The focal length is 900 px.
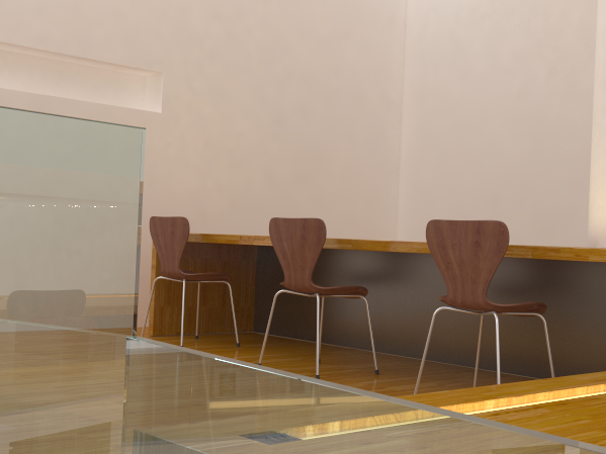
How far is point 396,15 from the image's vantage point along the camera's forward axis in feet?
23.9

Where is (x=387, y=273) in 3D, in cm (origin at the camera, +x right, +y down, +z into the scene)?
(46, 25, 485)

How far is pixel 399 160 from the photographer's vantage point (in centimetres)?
732

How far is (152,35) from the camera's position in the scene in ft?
19.2

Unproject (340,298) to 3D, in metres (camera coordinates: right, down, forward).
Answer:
(0.22, 0.41, 5.13)

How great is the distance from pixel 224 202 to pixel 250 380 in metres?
4.97

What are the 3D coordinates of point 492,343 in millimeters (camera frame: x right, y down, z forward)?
(916, 564, 4285)

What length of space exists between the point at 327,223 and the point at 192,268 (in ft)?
5.37

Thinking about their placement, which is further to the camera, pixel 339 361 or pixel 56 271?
pixel 339 361

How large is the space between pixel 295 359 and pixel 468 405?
8.22ft

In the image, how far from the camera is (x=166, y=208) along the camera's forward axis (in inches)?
234

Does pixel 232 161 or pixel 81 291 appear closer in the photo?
pixel 81 291

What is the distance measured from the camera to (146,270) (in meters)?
5.84

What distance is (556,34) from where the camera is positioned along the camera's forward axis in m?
6.21

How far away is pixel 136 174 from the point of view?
64.5 inches

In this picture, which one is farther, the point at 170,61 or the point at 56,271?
the point at 170,61

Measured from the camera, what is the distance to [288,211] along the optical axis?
6.59 m

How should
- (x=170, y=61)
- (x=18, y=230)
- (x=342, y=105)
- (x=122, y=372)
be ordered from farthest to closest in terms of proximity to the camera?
(x=342, y=105), (x=170, y=61), (x=122, y=372), (x=18, y=230)

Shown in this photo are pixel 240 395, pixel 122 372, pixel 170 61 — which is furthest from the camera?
pixel 170 61

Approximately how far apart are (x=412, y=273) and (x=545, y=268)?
0.84m

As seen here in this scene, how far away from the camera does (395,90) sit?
728 cm

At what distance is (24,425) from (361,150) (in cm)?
570

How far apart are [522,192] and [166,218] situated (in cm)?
277
